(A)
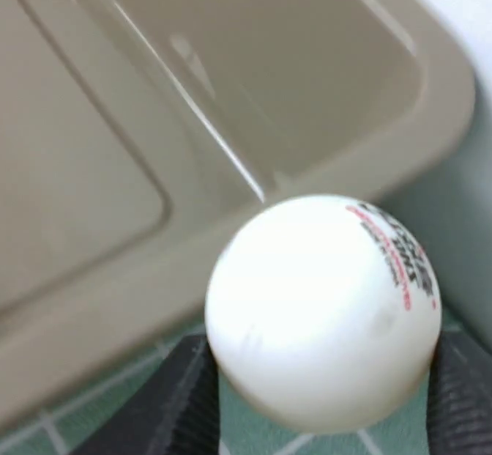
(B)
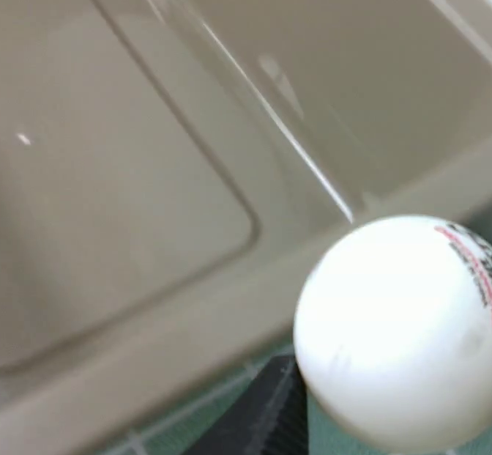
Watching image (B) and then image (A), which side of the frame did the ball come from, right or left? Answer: Right
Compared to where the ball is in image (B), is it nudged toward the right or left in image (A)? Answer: Left
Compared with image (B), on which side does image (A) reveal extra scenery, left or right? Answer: Right
